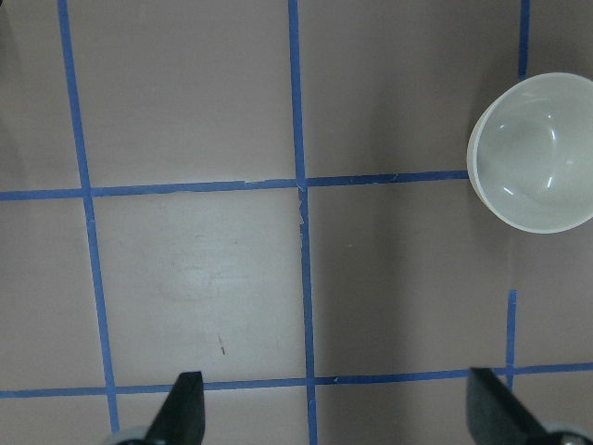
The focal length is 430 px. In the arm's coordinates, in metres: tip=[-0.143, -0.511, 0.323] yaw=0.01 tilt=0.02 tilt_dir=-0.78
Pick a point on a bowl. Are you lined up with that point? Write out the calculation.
Bowl: at (530, 147)
Where the gripper would land: (307, 237)
Error right in the picture ≈ 0.245 m
Error up in the picture ≈ 0.094 m
Picture right, in the arm's axes = (cos(yaw), sin(yaw)) = (cos(0.01), sin(0.01)) = (1.000, 0.010)
Picture up, in the arm's axes = (-sin(yaw), cos(yaw)) = (-0.010, 1.000)
Move = error right × picture right + error up × picture up = 0.245 × (1.000, 0.010) + 0.094 × (-0.010, 1.000) = (0.244, 0.096) m
Target = tip + move = (-0.143, -0.511) + (0.244, 0.096) = (0.101, -0.415) m
Distance to move = √(0.244² + 0.096²) = 0.262 m
Lined up (within 0.02 m)? 0.262 ≥ 0.02, so no
